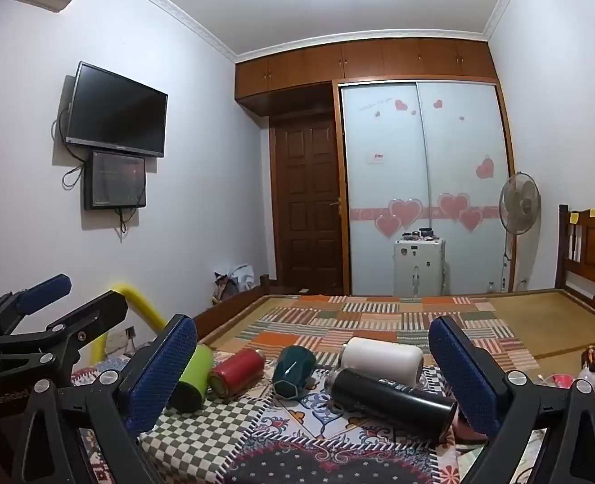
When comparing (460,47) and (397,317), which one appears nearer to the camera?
(397,317)

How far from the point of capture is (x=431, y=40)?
1.857 metres

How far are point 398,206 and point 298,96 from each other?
148.8 cm

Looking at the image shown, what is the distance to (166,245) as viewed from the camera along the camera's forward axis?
1714mm

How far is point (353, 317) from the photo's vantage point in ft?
4.156

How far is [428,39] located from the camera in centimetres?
186.5

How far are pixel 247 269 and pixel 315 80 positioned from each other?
5.961 feet

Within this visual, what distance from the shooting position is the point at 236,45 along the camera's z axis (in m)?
2.198

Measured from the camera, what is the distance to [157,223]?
5.351ft

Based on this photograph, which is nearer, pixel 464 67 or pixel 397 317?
pixel 397 317

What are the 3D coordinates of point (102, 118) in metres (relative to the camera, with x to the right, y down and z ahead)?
(-1.011, -0.627, 1.067)

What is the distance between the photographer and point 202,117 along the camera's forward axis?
2042 mm

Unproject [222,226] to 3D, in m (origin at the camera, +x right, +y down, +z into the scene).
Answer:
(-0.662, -0.140, 2.384)

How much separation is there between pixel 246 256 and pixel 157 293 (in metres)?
1.291

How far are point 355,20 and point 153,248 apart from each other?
242.6cm

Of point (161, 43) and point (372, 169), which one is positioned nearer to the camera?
point (161, 43)

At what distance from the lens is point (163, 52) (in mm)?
1475

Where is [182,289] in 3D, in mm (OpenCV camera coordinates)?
(-820, 331, 1839)

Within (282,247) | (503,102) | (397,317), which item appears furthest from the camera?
(282,247)

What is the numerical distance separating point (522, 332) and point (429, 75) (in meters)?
2.167

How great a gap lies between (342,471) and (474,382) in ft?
0.970

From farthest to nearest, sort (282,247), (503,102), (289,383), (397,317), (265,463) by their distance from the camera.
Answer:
(282,247) → (503,102) → (397,317) → (289,383) → (265,463)

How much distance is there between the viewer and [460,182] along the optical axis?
6.561 ft
